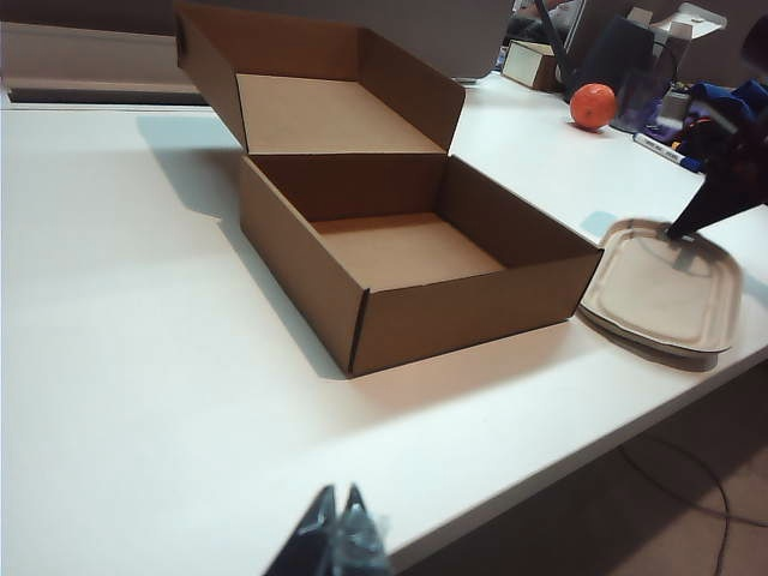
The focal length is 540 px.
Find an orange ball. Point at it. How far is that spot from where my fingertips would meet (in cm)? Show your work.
Where the fingertips would meet: at (340, 507), depth ≈ 9.5 cm
Orange ball: at (593, 106), depth ≈ 94.7 cm
Forward = object depth - fingertip depth = 94.7 - 9.5 = 85.2 cm
Right of the fingertips ≈ 35.4 cm
Down from the fingertips ≈ -35.5 cm
Straight-line distance = √(forward² + right² + down²) = √(85.2² + 35.4² + (-35.5)²) = 98.9 cm
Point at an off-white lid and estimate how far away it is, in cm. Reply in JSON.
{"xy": [664, 286], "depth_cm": 49.8}
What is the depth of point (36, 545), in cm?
21.3
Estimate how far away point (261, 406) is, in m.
0.295
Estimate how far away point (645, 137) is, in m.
0.976
